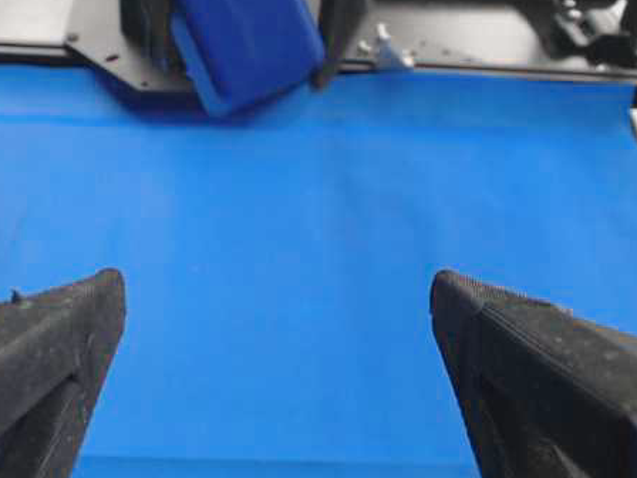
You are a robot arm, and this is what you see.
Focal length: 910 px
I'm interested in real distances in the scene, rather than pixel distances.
Question: Next, the distance between the spot at pixel (x=612, y=443) and the spot at pixel (x=270, y=161). Tell me briefly.
Answer: approx 50.9 cm

Question: What's the distance to the spot at pixel (x=270, y=161) from the camera position? Tell me briefly.
Answer: Looks like 59.3 cm.

Question: At what distance from the camera does the spot at pixel (x=157, y=433) appear? Tell me briefly.
Answer: The camera is 43.3 cm from the spot at pixel (x=157, y=433).

